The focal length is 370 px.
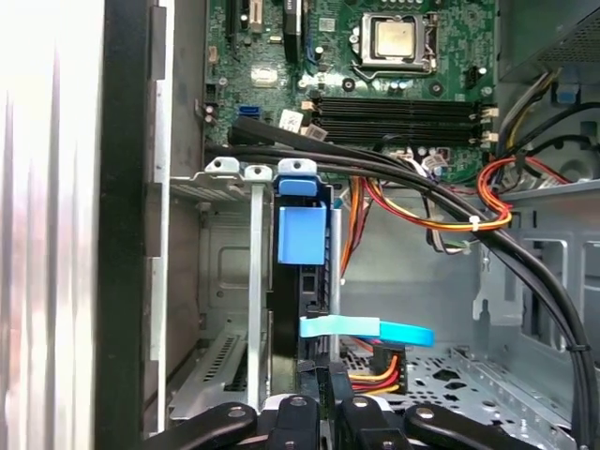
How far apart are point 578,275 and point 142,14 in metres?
0.266

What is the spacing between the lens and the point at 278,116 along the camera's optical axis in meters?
0.311

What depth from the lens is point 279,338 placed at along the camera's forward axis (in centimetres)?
17.4

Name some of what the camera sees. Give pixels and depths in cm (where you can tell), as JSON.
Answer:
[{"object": "disk", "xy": [302, 281], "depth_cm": 17.5}, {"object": "light blue flat cable", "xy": [366, 329]}, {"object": "motherboard", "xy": [375, 67], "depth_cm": 30.9}]

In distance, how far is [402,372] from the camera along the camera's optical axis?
7.00 inches

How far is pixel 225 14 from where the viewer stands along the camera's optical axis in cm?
30.8

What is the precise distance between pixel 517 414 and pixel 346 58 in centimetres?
28.6

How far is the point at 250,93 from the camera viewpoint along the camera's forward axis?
31.0cm

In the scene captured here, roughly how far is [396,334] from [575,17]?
0.239 metres

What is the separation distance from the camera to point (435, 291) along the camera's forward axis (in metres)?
0.330

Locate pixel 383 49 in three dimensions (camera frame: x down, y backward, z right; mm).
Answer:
(-151, -308, 70)

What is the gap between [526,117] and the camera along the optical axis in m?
0.317

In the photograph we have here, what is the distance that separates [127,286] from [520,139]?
1.062 ft

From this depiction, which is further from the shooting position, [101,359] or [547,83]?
[547,83]

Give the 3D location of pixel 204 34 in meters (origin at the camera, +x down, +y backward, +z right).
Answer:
(-0.165, -0.311, -0.081)

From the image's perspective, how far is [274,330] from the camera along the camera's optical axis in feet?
0.571

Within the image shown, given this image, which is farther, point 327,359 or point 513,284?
point 513,284

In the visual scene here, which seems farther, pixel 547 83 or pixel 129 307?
pixel 547 83
